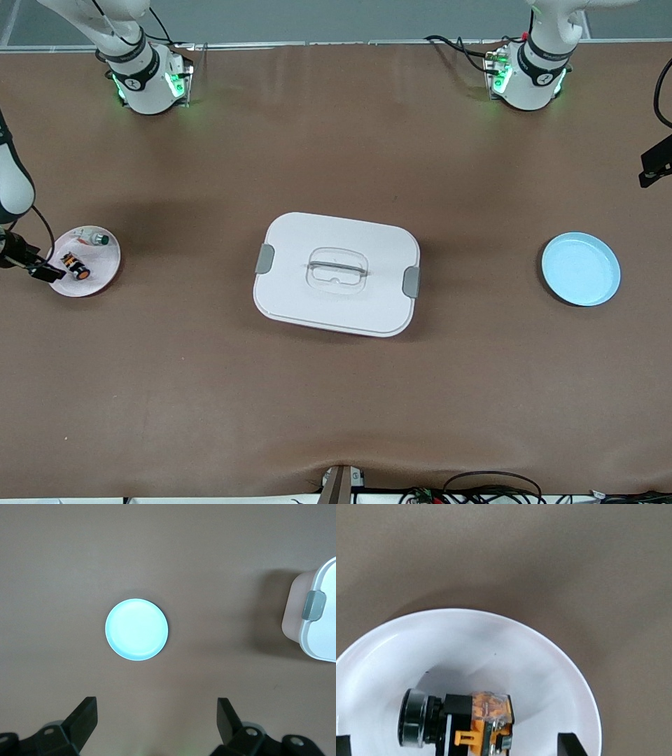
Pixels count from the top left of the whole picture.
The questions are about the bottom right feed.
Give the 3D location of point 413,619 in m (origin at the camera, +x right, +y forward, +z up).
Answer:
(-0.056, 0.210, 0.007)

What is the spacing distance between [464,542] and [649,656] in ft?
0.474

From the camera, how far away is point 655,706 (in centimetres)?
25.4

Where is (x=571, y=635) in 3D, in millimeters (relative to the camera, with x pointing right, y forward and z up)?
(44, 234, -3)

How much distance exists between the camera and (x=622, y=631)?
0.776 feet

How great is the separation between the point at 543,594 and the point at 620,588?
49 millimetres

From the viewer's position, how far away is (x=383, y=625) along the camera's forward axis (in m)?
0.206

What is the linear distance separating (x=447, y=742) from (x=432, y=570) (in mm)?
105

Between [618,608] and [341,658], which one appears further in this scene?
[618,608]

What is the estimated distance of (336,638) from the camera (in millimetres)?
222

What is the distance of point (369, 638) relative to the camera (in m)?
0.209

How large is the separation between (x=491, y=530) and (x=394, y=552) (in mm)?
62

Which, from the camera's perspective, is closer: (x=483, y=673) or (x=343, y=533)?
(x=343, y=533)

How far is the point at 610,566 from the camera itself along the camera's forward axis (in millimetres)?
224

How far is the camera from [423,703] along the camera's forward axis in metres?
0.212

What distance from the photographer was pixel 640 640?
9.41 inches
